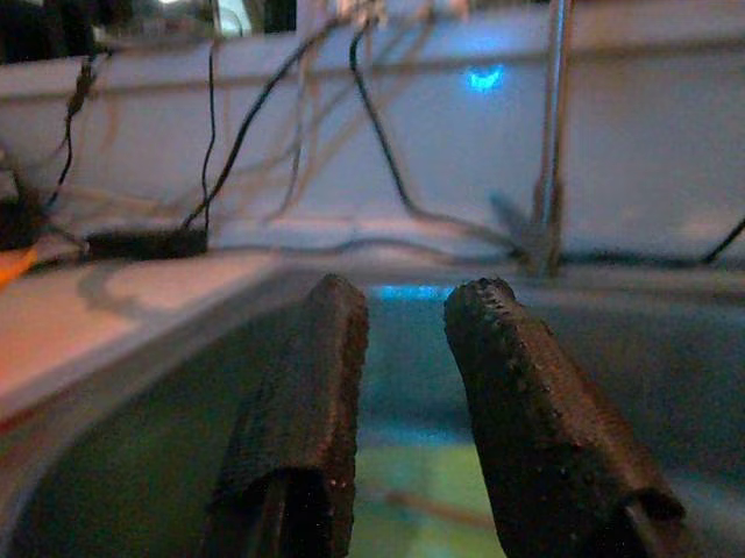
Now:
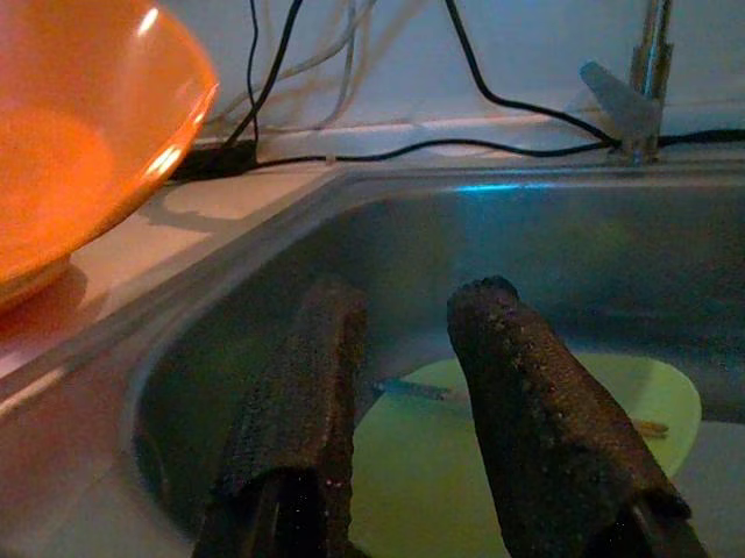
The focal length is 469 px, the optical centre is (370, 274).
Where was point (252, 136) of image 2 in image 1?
[203, 223]
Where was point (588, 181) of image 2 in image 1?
hidden
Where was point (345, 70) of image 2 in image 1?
[292, 172]
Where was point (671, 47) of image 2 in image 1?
[563, 183]
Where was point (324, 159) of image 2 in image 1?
[269, 249]
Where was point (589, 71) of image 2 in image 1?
[497, 196]
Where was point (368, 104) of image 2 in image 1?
[312, 202]
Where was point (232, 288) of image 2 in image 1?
[152, 384]
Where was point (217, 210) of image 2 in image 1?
[157, 297]
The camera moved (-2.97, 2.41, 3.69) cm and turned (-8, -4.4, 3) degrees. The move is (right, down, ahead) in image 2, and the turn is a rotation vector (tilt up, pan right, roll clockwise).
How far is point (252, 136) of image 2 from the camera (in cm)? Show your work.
Match in image 1: (203, 223)
Lens distortion: small
Corrected for the turn = (203, 223) rotated by (8, 4.4, -3) degrees = (235, 165)
Parallax in y = 165 - 136 = 29 px
Pixels from centre = 165 - 274 = -109 px
Depth = (focal length × move down - pixels from centre × move ahead) / parallax = (469 × 2.41 - (-109) × 3.69) / 29 = (1130.29 - (-402.21)) / 29 = 1532.5 / 29 = 52.8 cm
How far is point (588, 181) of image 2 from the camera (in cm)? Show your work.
Match in image 1: hidden, so can't triangulate
Depth ≈ 36.5 cm
